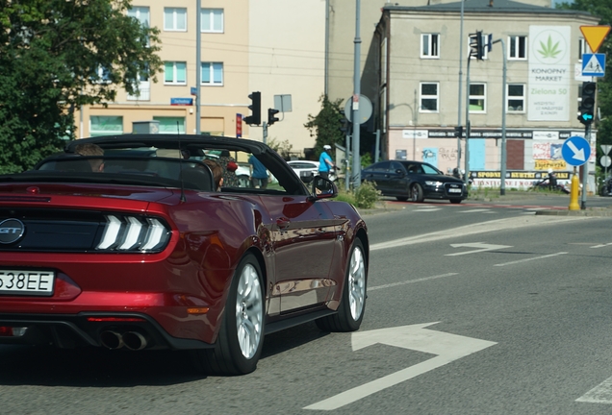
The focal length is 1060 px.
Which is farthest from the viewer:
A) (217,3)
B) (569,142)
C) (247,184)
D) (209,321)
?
(217,3)

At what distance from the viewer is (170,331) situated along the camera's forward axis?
17.9 feet

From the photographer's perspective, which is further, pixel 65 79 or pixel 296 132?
pixel 296 132

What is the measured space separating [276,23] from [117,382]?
2606 inches

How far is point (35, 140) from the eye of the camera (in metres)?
35.0

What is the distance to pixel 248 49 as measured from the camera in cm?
6988

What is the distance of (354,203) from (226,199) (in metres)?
23.4

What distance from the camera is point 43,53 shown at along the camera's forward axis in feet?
112

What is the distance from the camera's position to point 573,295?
1070 centimetres

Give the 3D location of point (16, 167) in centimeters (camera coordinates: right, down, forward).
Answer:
(-942, -130, 3469)

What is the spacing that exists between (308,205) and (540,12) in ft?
201

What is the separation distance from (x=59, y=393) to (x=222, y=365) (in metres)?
0.92

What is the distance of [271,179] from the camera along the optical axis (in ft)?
24.5

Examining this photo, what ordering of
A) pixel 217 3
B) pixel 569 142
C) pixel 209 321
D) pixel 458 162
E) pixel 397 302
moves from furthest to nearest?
pixel 217 3 > pixel 458 162 > pixel 569 142 > pixel 397 302 > pixel 209 321

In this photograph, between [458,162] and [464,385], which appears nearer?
[464,385]

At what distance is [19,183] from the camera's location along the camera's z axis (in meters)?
5.78

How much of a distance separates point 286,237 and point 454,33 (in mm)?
60981

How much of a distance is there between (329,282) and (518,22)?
61.0 m

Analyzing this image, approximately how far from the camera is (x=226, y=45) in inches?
2724

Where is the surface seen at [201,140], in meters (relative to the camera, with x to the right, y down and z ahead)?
(-0.70, -0.45, 7.17)

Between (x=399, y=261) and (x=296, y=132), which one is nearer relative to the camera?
(x=399, y=261)

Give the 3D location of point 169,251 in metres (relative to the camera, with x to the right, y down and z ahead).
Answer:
(-0.70, 0.22, 5.44)

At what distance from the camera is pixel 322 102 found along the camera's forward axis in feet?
232
